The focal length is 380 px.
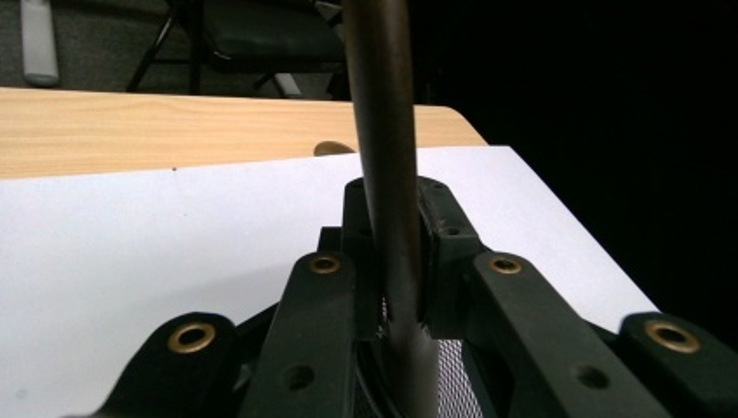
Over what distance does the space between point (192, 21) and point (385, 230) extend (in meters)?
0.849

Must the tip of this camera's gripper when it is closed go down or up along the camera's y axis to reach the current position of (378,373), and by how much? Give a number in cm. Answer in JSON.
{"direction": "down", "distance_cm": 3.4}

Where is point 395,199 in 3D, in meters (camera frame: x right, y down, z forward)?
(0.005, -0.002, 0.071)

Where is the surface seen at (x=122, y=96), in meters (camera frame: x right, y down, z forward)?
(-0.187, -0.086, 0.286)

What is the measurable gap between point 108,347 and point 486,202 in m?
0.320

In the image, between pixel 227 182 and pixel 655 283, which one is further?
pixel 655 283

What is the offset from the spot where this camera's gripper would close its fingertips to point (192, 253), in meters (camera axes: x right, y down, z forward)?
(-0.108, 0.018, 0.096)

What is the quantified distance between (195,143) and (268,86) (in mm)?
1288

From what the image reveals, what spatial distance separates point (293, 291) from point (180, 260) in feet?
0.531

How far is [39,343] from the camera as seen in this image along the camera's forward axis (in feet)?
0.509

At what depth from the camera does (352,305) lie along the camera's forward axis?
0.212 feet

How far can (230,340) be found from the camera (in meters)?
0.057

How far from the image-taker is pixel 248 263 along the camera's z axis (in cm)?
22.0

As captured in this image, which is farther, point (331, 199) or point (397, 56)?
point (331, 199)

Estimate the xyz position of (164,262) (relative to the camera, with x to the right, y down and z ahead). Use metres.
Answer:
(-0.108, 0.029, 0.199)

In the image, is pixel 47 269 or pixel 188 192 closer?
pixel 47 269

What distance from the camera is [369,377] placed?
0.306 feet

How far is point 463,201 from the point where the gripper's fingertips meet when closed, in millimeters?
257

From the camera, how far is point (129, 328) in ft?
0.567

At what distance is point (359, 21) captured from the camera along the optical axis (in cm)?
5.8

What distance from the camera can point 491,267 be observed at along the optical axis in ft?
0.241

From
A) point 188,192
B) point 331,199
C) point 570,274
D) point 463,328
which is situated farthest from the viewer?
point 570,274

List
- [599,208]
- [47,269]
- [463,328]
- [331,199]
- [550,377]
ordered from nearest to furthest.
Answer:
[550,377] → [463,328] → [47,269] → [331,199] → [599,208]

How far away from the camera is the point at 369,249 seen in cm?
8.4

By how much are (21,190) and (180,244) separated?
0.080 meters

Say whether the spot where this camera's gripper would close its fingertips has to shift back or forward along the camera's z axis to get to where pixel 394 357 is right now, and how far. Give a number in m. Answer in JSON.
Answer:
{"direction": "back", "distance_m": 0.024}

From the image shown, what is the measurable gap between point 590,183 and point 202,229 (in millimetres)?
1021
